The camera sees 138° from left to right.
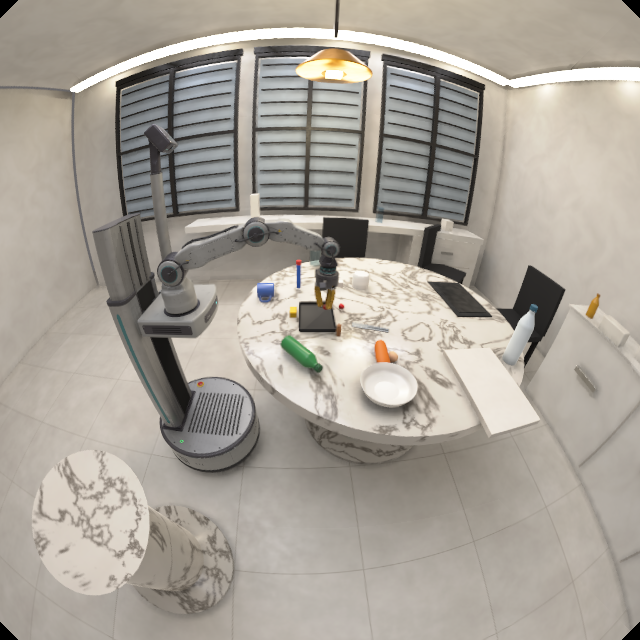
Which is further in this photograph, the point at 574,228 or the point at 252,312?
the point at 574,228

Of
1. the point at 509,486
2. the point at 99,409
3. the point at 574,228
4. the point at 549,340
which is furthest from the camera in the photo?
the point at 549,340

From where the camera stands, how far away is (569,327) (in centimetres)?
133.0

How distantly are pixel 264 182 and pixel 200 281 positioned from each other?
1.547 metres

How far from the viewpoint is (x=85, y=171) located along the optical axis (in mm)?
2180

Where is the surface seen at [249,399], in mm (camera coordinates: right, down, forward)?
(-397, 448, 1412)

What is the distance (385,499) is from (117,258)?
5.331ft

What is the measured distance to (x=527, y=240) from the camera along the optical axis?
7.678ft

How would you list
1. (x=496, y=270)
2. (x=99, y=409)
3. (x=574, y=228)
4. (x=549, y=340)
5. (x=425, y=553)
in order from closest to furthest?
(x=425, y=553) < (x=99, y=409) < (x=574, y=228) < (x=549, y=340) < (x=496, y=270)

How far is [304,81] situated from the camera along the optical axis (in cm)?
193.2

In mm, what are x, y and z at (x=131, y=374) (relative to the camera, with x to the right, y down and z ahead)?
(-1557, 450, 1774)

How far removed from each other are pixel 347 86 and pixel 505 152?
86.35 inches

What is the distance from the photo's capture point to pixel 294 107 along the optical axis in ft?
6.879

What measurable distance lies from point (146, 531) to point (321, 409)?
0.611 meters

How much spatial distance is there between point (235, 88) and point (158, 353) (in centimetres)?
265.3

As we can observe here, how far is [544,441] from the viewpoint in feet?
4.332

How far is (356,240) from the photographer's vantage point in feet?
8.185

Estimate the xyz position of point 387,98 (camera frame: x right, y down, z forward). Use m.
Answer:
(0.714, -2.344, 2.053)

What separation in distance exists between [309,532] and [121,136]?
13.286 feet

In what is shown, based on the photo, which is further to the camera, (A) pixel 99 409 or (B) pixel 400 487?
(A) pixel 99 409

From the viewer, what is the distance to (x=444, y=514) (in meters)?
1.038

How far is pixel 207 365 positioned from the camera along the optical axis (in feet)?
6.425

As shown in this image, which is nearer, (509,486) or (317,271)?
(317,271)
